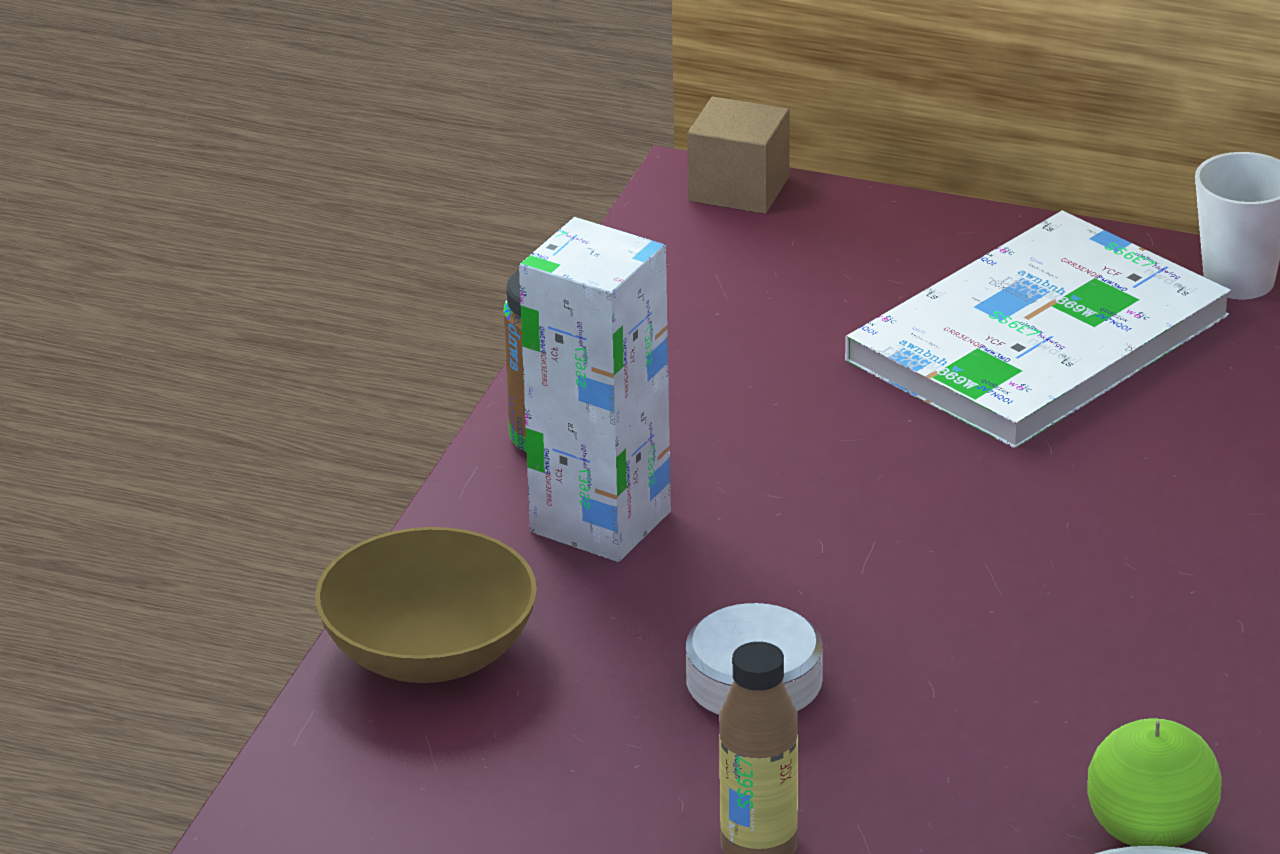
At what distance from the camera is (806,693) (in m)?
2.711

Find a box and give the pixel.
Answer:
[596, 387]

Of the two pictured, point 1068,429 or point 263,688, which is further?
point 263,688

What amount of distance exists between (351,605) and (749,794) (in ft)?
1.142

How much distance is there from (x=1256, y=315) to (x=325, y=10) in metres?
2.037

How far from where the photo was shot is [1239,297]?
3.099m

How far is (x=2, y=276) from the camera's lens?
14.666 feet

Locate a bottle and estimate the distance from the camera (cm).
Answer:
(758, 756), 254.8 cm

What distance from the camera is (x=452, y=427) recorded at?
422.8 centimetres

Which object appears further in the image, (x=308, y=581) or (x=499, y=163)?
(x=499, y=163)

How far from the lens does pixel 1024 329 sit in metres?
3.035

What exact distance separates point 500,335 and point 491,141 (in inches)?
14.97

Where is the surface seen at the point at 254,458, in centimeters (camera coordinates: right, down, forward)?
(-36.8, 3.0, 419.1)

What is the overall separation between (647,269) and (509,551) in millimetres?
200

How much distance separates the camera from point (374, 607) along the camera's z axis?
2.799 meters

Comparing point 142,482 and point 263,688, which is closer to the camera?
point 263,688

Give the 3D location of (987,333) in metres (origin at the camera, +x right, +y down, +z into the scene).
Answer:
(0.240, -0.065, 3.031)

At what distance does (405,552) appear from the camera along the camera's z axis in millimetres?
2812

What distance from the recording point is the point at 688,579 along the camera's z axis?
2836mm
